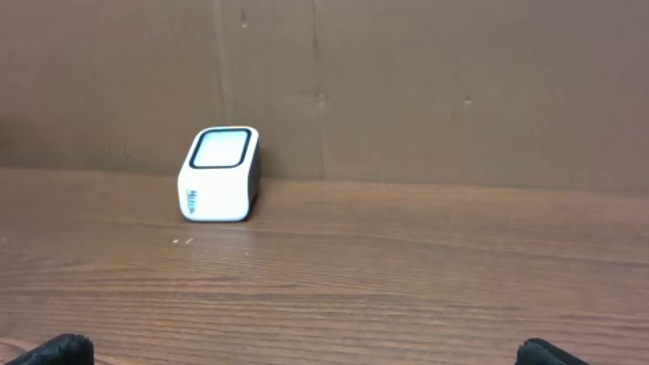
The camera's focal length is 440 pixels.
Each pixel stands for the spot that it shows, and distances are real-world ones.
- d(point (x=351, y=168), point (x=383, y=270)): 23.9 cm
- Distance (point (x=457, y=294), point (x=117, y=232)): 40.6 cm
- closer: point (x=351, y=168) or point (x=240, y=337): Point (x=240, y=337)
